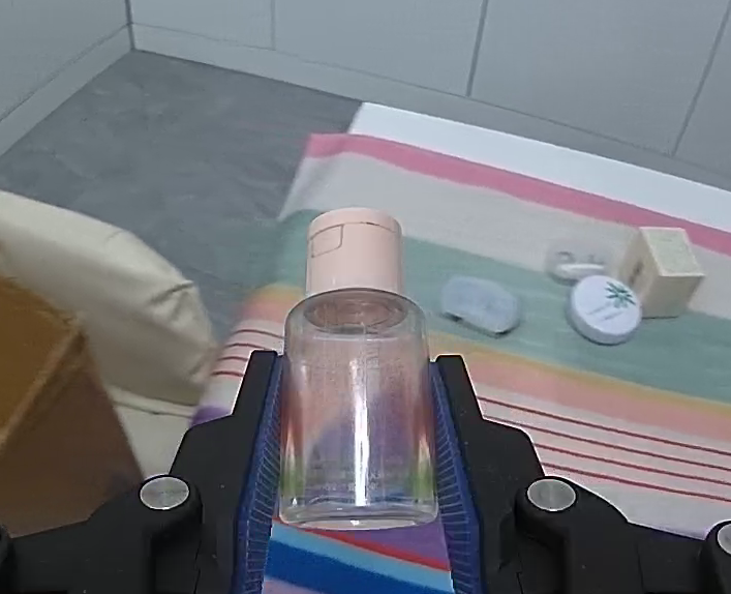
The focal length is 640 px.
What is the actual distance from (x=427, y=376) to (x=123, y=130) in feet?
4.375

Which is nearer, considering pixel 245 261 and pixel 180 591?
pixel 180 591

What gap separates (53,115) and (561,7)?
1138mm

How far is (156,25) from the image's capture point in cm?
142.9

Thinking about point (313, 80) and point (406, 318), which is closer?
point (406, 318)

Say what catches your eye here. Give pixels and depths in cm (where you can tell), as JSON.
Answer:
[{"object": "striped cloth", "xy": [614, 445], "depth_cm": 38.9}, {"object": "clear bottle", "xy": [355, 414]}, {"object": "pink cap", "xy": [352, 251], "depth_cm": 12.3}]

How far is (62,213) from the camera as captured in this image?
382mm

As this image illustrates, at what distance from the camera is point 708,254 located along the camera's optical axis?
511 mm

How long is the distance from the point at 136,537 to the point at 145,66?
1592 mm

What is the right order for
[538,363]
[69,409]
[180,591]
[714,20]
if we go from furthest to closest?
[714,20] → [538,363] → [69,409] → [180,591]

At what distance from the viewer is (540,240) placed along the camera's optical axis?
0.505 metres

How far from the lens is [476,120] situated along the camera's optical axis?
1336 mm

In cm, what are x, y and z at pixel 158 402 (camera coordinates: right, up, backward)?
(-14.4, -7.6, -42.7)

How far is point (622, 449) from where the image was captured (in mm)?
387

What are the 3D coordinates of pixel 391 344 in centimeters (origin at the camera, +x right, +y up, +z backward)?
(0.5, -0.9, -11.6)

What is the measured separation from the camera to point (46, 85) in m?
1.251

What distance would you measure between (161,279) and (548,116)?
108.8cm

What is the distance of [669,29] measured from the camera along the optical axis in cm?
102.6
